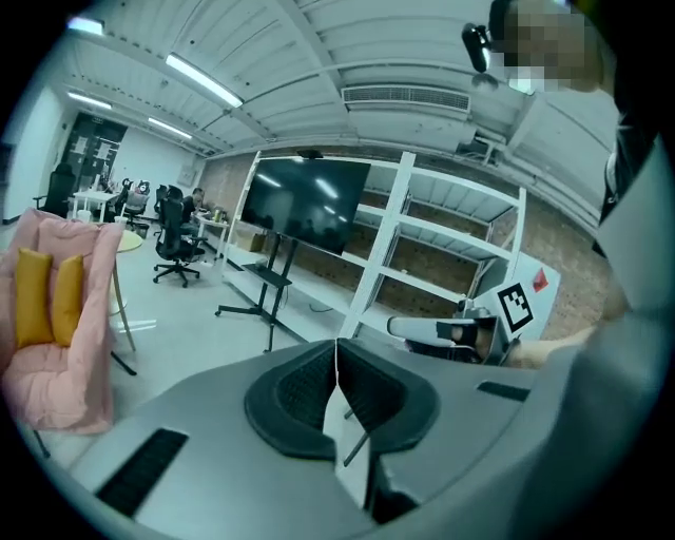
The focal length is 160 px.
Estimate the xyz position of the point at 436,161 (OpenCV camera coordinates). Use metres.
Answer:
(1.220, -1.270, 1.525)

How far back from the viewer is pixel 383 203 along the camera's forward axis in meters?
1.761

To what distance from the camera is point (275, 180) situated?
1.320m

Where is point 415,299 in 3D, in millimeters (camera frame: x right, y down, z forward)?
(877, 353, 1619)

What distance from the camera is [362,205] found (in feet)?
3.932

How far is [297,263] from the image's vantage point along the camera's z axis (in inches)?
88.25

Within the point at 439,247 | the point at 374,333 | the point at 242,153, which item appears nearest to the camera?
the point at 439,247

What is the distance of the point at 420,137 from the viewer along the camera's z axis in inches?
53.02

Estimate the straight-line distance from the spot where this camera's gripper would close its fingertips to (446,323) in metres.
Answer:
0.118

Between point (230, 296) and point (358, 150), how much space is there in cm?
264.6

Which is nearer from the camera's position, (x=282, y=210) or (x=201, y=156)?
(x=282, y=210)

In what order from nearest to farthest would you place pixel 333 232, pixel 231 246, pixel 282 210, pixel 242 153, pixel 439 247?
1. pixel 333 232
2. pixel 282 210
3. pixel 439 247
4. pixel 231 246
5. pixel 242 153

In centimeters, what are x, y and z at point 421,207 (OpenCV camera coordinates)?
(96.3, -66.7, 158.8)

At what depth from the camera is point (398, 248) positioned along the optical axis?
5.551 ft

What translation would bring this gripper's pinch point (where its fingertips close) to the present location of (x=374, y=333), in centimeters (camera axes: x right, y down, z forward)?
(45.5, 72.4, 162.4)

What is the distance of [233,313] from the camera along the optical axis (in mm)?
1549

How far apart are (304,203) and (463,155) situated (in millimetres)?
1821

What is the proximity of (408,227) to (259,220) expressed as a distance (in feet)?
4.512

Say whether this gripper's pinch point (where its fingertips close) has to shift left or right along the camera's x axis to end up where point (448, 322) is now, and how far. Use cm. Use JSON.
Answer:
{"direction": "right", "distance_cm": 11.5}

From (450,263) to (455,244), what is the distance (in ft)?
1.093

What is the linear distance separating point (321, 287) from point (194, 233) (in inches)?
107.07

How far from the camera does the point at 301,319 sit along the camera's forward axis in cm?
167.4

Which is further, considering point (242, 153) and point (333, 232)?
point (242, 153)

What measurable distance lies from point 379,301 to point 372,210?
1.046 m

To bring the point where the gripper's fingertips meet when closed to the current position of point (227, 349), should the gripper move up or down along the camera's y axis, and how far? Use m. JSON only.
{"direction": "down", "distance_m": 0.619}

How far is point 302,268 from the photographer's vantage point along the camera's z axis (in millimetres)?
2160

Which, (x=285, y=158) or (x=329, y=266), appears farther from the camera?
(x=329, y=266)
